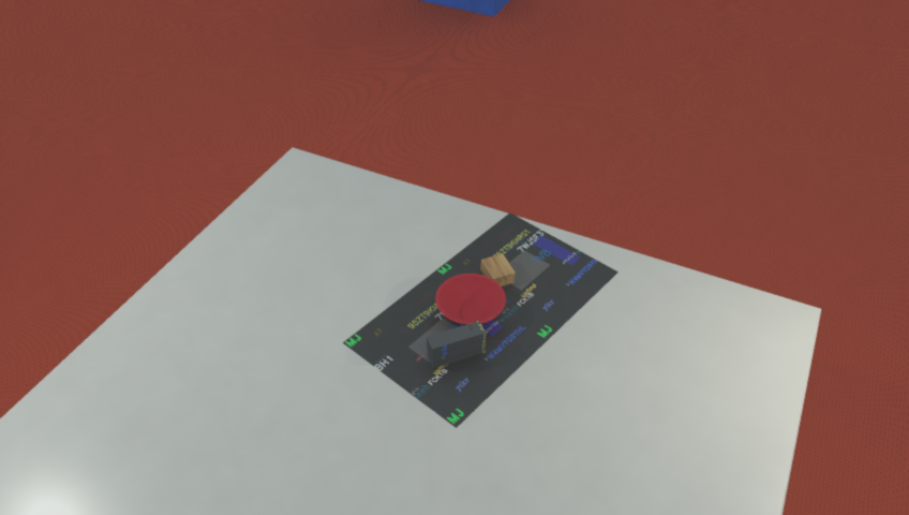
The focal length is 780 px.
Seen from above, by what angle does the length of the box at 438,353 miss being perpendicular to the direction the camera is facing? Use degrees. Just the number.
22

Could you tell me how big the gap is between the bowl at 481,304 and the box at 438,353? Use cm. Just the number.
0.5

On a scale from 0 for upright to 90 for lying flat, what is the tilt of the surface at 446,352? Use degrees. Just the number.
0

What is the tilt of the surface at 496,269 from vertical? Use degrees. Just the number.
90

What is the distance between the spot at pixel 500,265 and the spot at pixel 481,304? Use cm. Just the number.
7.1

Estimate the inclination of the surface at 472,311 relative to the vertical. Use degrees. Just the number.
90

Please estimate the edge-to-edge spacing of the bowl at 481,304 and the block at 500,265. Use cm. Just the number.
1.2

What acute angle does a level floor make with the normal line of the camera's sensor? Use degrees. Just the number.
44

